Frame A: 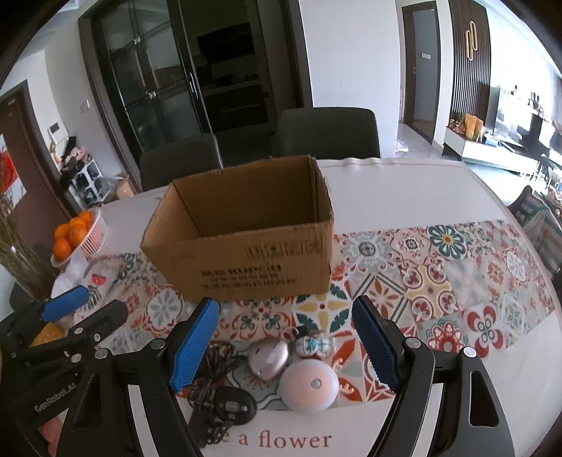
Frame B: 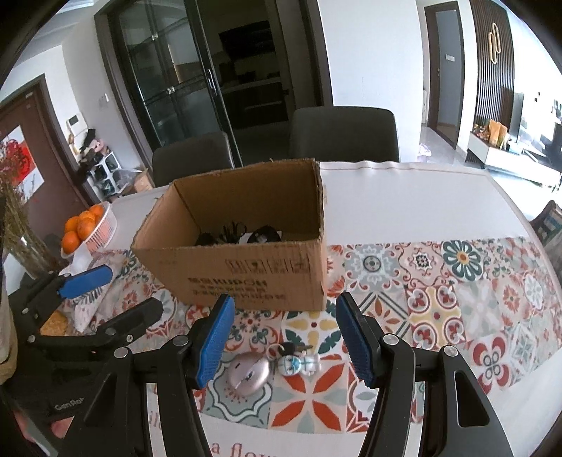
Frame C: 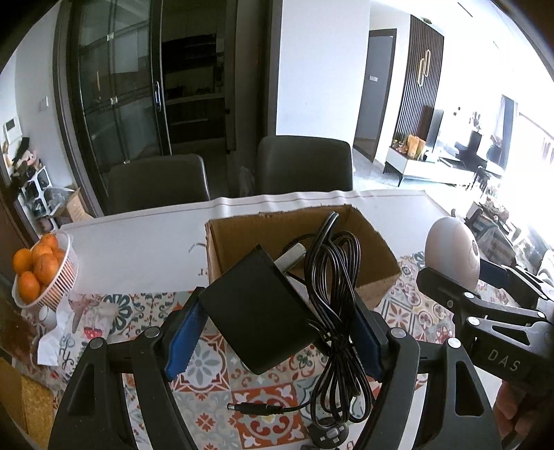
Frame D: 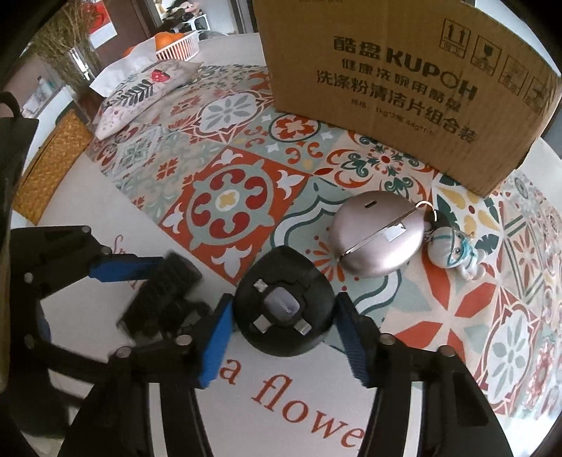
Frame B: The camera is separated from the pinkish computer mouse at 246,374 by 0.217 metres.
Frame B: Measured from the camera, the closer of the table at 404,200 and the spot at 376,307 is the spot at 376,307.
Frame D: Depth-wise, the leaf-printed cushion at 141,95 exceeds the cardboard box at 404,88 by 0.133 metres.
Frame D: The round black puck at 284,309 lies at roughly 0.099 metres from the camera.
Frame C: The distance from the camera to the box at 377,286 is 0.230 metres.
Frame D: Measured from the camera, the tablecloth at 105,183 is 0.206 metres away.
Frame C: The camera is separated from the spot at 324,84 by 1.085 metres.
